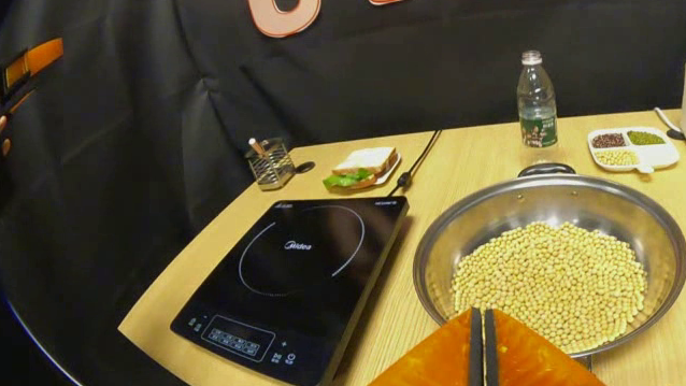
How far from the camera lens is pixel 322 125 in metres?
0.951

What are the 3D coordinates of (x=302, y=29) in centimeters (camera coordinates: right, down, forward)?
(-14.0, -46.2, 80.8)

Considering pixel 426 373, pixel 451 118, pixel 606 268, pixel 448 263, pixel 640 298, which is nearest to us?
pixel 426 373

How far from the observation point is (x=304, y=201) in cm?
51.9

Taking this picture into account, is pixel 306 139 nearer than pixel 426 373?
No

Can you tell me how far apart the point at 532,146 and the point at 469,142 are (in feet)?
0.725

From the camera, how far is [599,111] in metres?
0.608

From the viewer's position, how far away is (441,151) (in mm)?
665

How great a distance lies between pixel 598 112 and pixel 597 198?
51.0cm

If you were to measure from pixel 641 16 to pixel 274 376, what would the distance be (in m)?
0.930

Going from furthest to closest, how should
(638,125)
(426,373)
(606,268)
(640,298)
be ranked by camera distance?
(638,125) → (606,268) → (640,298) → (426,373)

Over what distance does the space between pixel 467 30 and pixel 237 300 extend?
0.721 m

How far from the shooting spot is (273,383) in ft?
0.965

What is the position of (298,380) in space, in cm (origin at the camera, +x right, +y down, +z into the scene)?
(-5.3, 16.7, 24.2)

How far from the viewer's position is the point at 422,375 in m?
0.097

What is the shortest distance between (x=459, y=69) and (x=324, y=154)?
39.3 cm

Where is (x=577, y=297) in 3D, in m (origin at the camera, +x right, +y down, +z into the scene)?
(0.195, 0.113, 0.239)

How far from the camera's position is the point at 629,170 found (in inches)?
14.71

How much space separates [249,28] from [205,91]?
0.304m

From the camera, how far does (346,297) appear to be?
0.316 m

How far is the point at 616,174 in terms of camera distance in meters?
0.384

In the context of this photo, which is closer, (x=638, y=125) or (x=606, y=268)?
(x=606, y=268)

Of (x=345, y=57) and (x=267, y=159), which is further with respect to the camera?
(x=345, y=57)
